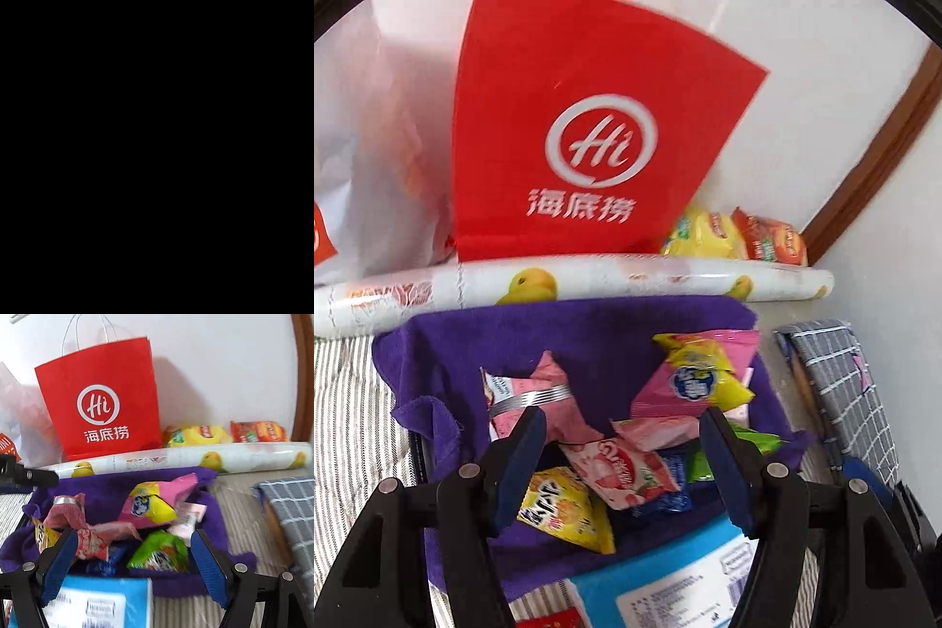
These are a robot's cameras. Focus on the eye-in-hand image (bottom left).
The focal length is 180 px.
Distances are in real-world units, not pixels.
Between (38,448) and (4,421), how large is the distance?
0.352 feet

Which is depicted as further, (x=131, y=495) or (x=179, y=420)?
(x=179, y=420)

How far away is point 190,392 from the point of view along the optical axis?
429mm

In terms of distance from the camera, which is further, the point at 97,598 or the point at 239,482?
the point at 239,482

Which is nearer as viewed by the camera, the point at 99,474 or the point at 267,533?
the point at 267,533

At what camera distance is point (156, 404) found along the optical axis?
1.057 feet

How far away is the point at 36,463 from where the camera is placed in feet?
1.157

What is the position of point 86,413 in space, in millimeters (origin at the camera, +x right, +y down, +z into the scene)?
(-137, -117, 321)

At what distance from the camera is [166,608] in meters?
0.164

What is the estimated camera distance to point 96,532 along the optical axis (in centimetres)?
22.0

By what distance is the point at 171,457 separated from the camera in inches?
12.96

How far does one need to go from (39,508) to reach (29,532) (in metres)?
0.053

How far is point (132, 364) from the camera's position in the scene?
0.271m

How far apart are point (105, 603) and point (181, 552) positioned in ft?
0.305

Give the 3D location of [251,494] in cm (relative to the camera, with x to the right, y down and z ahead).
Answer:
(18.4, 4.1, 30.9)

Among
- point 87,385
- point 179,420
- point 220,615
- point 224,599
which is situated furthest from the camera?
point 179,420

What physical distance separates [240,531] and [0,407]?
0.514 metres

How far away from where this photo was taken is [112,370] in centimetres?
27.4

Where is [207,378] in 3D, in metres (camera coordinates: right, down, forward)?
(0.136, -0.241, 0.407)

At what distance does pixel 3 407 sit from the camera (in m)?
0.254

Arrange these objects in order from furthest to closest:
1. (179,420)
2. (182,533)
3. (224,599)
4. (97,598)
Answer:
(179,420) → (182,533) → (97,598) → (224,599)

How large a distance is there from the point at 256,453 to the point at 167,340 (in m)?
0.328

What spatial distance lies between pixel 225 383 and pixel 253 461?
227mm
